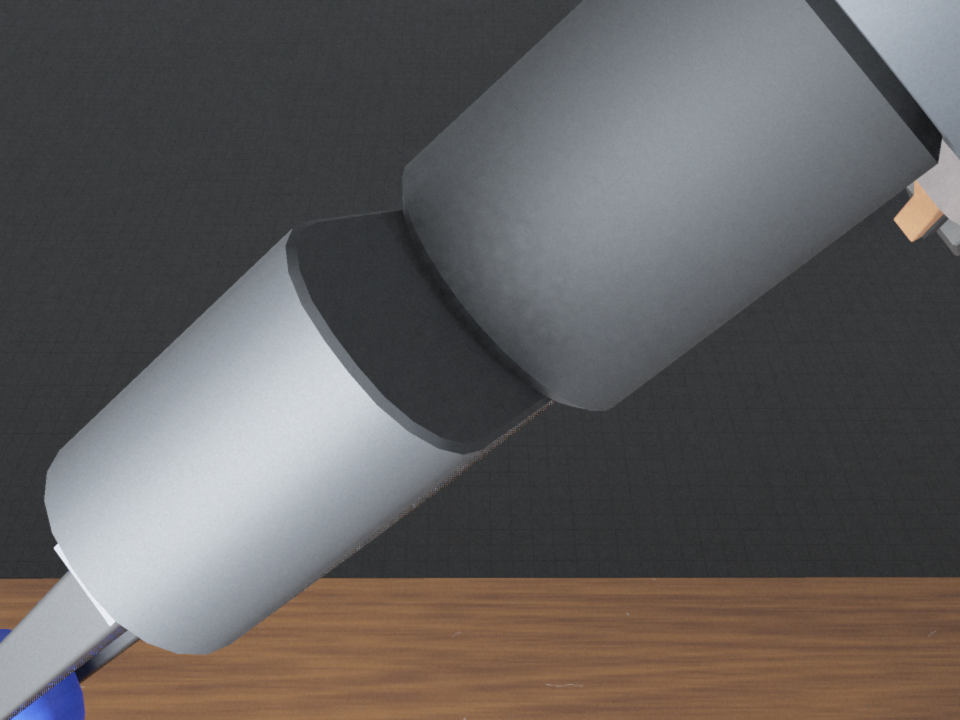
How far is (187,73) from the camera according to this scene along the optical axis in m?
3.574

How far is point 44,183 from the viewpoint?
3.041 m

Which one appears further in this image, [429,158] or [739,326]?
[739,326]

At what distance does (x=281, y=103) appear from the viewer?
11.202 feet

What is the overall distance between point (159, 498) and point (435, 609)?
0.629 meters

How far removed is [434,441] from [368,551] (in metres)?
1.912

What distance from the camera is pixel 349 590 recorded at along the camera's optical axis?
2.605ft

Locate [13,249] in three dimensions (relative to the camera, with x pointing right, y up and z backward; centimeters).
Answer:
(-110.3, 26.1, -279.3)

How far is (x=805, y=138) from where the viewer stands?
0.170 metres

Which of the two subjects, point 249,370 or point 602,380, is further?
point 602,380

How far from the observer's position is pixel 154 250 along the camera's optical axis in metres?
2.792

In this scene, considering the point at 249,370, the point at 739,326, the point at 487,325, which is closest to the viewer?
the point at 249,370

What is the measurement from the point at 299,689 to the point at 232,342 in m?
0.609

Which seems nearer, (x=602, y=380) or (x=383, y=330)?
(x=383, y=330)

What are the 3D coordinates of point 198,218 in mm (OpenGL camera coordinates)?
(-693, 348, -2908)

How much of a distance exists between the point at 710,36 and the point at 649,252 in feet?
0.107

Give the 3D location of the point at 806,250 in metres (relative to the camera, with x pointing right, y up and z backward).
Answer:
(0.052, 0.017, -0.187)

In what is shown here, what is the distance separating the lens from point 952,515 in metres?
2.111

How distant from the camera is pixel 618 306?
0.607 feet

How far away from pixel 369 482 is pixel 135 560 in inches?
1.52

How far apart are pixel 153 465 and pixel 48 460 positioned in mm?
2191

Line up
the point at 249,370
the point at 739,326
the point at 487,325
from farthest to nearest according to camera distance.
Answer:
the point at 739,326, the point at 487,325, the point at 249,370

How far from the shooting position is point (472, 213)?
0.613 ft
